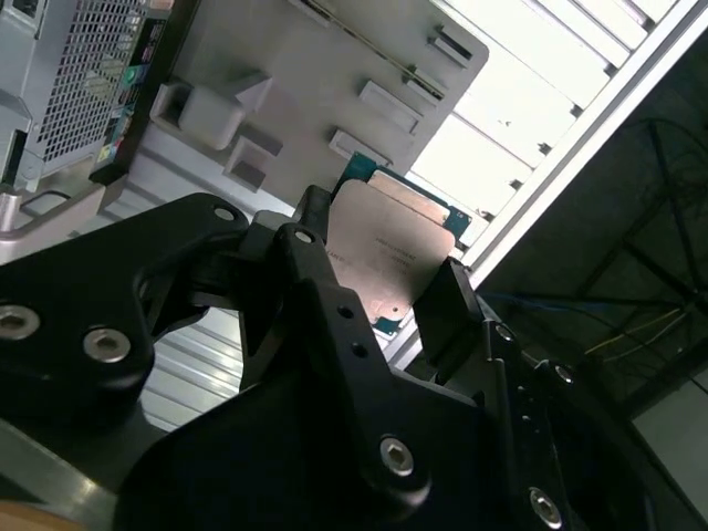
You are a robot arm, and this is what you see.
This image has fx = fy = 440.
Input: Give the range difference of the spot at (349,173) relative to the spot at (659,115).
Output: -1011 millimetres.
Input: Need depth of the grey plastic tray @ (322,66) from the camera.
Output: 359 millimetres.
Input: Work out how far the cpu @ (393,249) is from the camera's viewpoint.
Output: 144 millimetres.
